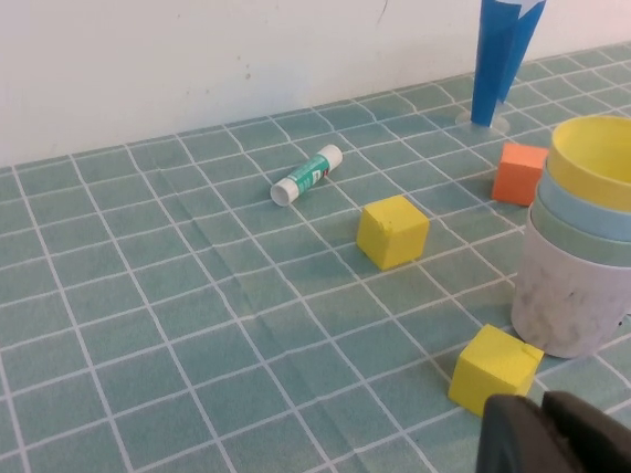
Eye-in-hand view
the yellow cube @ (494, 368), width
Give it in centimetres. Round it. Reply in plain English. The yellow cube @ (494, 368) is roughly 4 centimetres across.
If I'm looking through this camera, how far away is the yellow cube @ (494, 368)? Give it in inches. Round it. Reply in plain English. Relative to the camera, the yellow cube @ (494, 368) sits at a depth of 14 inches.
